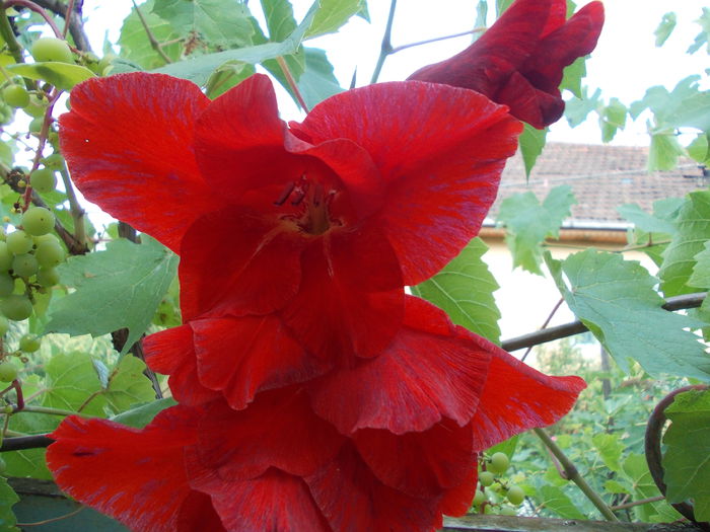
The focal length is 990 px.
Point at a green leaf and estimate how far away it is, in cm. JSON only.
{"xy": [114, 289], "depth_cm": 36.8}
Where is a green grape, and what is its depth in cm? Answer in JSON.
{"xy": [51, 50], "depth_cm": 33.7}
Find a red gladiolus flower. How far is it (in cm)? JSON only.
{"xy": [287, 212], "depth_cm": 28.0}
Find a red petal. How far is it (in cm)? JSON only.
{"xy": [423, 161], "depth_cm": 25.6}
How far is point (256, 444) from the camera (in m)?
0.264
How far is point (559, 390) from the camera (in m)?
0.271
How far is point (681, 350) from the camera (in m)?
0.373
